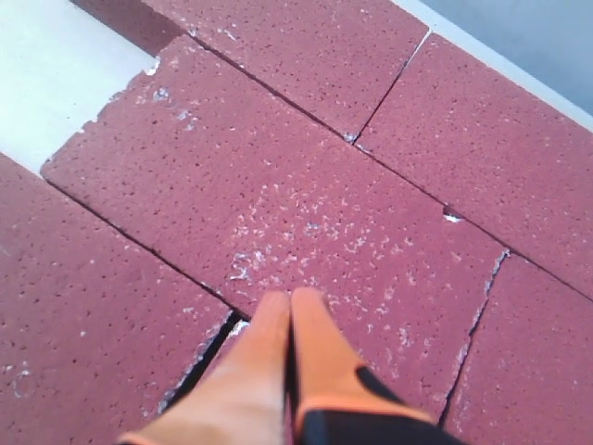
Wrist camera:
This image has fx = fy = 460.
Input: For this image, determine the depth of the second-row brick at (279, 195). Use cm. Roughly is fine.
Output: Approx. 25 cm
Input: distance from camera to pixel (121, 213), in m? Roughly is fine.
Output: Approx. 0.23 m
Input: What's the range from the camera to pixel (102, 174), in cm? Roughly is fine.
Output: Approx. 24 cm
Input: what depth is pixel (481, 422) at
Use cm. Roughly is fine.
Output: Approx. 23 cm
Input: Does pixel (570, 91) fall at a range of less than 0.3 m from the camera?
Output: No
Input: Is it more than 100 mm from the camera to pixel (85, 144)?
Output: Yes
